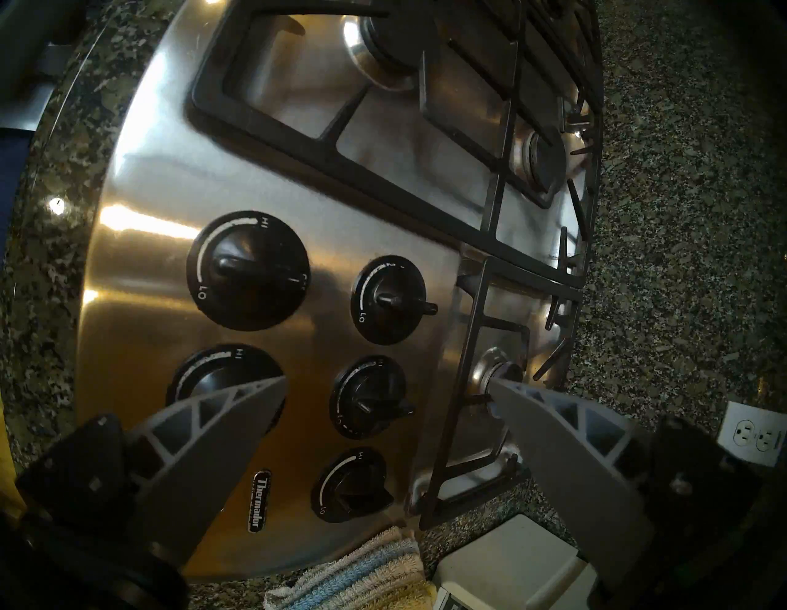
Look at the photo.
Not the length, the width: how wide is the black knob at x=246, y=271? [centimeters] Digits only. 7
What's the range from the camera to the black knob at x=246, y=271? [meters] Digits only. 0.14
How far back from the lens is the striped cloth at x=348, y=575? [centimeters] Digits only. 21
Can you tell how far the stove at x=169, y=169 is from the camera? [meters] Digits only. 0.14
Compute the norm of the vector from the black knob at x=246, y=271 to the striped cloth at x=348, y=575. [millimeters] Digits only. 253
